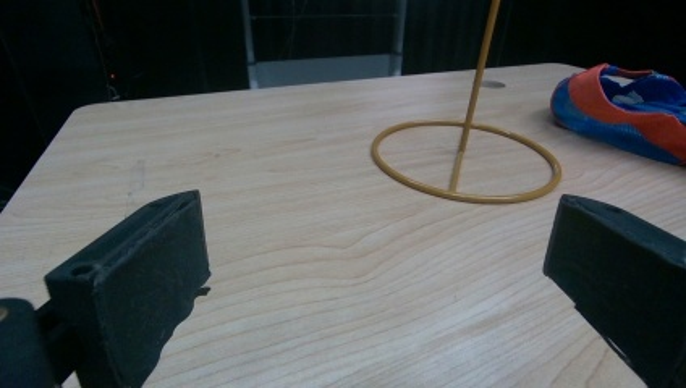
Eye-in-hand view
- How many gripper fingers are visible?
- Two.
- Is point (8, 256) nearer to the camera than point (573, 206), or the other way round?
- Point (573, 206).
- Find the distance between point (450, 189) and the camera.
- About 0.26 m.
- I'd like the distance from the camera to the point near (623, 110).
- About 0.32 m.
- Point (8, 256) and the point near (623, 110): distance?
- About 0.48 m.
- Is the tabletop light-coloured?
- Yes, it's light wood.
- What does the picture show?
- Two dark gripper fingers are over a pale wooden table that holds a yellow ring-shaped base with an upright rod and a blue and orange shoe-like item.
